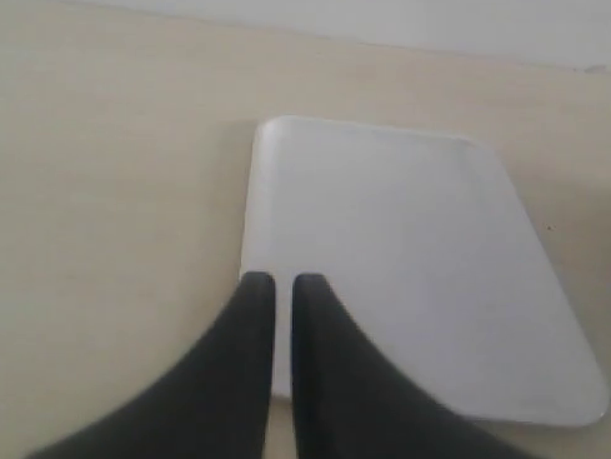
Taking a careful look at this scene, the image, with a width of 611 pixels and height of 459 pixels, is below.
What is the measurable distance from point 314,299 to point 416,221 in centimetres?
34.3

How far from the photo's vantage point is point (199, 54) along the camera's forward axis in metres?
0.599

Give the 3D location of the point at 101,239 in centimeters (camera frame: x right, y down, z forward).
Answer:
(-12.7, 0.6, 38.3)

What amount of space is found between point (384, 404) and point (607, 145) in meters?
0.570

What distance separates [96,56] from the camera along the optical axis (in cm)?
56.5

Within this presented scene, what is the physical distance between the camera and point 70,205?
0.403 metres

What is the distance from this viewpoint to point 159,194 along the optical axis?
425mm

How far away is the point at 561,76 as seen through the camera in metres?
0.677

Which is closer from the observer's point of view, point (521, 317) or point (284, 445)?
point (284, 445)

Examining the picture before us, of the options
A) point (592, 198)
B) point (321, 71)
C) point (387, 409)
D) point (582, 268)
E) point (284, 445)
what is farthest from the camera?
point (321, 71)

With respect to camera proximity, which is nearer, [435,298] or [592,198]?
[435,298]

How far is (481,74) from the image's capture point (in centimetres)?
65.5

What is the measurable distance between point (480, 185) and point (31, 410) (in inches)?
13.68

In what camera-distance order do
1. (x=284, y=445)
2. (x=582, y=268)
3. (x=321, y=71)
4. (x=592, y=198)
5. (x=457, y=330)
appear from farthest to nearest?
(x=321, y=71) > (x=592, y=198) > (x=582, y=268) > (x=457, y=330) > (x=284, y=445)

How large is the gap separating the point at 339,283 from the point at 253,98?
0.234 meters

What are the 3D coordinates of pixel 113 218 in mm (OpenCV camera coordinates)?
(-125, -7, 399)

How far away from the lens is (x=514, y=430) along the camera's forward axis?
323mm

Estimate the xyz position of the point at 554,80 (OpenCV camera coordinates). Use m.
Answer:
(0.270, -0.162, 0.665)

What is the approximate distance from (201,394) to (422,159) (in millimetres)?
449

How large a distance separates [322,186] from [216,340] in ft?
1.211

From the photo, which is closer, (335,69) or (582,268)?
(582,268)

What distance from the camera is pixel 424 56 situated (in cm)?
66.9

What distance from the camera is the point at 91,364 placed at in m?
0.315
